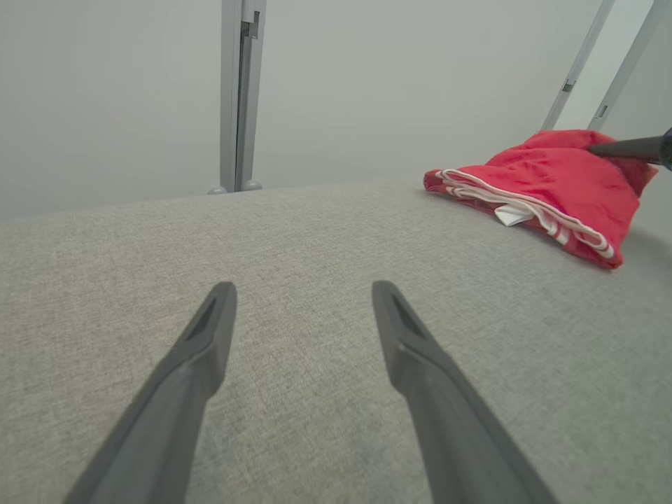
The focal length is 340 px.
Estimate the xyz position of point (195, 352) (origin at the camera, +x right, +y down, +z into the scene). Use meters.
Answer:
(-0.032, 0.023, 0.074)

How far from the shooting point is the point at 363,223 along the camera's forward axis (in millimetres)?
269

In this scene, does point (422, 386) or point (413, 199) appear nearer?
point (422, 386)

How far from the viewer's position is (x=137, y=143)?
464 millimetres

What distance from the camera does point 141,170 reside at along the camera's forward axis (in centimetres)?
48.3

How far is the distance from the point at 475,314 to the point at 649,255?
27.0 centimetres

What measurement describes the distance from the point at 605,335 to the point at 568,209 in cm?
14.3

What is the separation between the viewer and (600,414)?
15.1 cm

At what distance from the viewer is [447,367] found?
0.073 metres

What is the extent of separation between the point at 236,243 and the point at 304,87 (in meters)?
0.464

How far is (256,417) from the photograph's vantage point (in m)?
0.116

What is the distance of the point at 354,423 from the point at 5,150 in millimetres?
509

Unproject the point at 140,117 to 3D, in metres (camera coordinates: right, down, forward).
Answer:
(-0.266, -0.183, 0.451)

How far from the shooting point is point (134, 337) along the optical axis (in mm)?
133

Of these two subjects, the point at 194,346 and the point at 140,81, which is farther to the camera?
the point at 140,81

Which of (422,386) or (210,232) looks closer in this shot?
(422,386)

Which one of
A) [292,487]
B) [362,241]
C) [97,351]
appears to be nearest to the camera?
[292,487]

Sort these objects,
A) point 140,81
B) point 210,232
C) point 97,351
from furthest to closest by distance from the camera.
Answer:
point 140,81, point 210,232, point 97,351

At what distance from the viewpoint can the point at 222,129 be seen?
53.5 centimetres

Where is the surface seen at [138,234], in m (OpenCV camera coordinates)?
(-0.123, -0.011, 0.204)

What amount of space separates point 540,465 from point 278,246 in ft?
0.546

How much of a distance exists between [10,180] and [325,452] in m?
0.514

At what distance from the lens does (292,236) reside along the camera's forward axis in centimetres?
22.9
